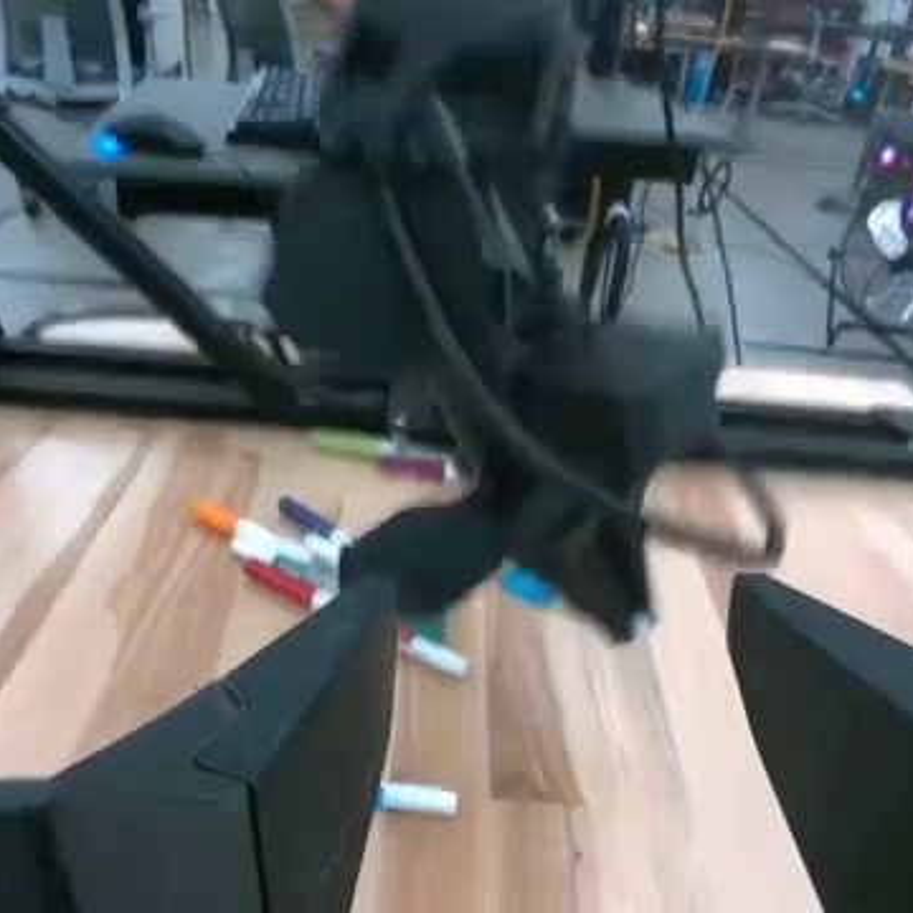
Prompt: Is the loose markers at x=282, y=543 leftward or rightward of the gripper?
Response: Left.

Prompt: What's the along-axis gap between the gripper tips and the loose markers at x=282, y=543? (in metres)
Response: About 0.321m.

